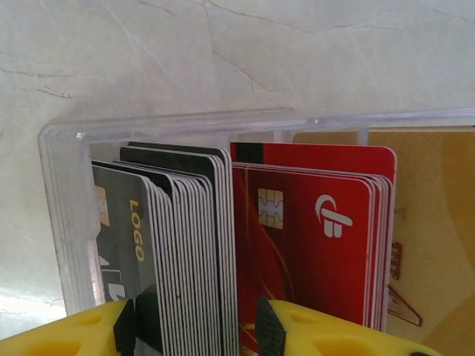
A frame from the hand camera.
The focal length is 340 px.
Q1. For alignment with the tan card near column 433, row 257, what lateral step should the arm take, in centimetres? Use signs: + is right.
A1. 5.7

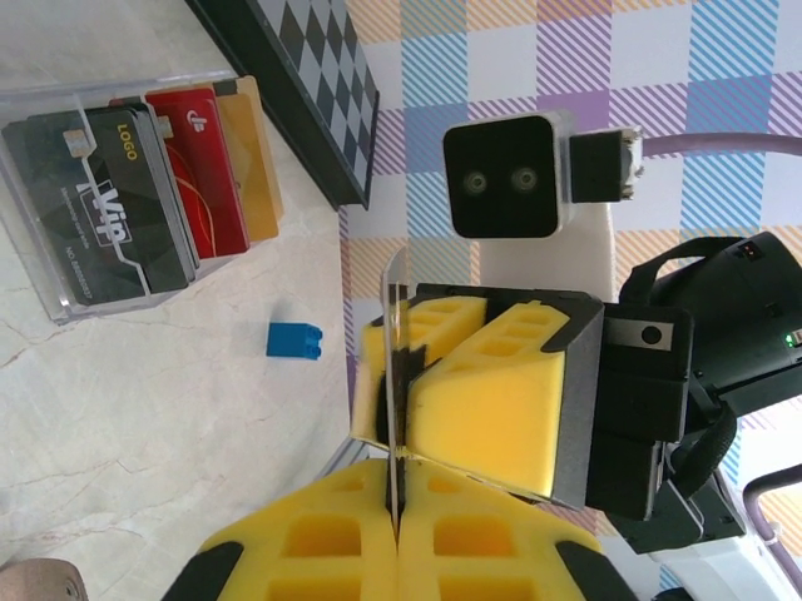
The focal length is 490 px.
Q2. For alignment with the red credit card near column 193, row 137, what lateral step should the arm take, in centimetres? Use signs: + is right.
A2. -10.6

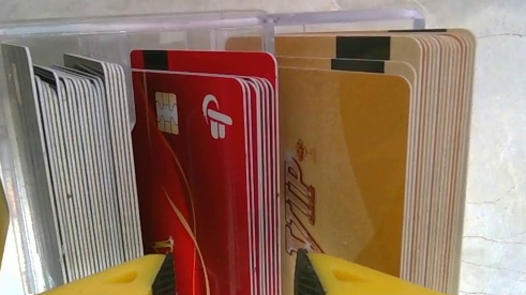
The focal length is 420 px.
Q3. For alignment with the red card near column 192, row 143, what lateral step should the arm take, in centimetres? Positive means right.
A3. -1.0

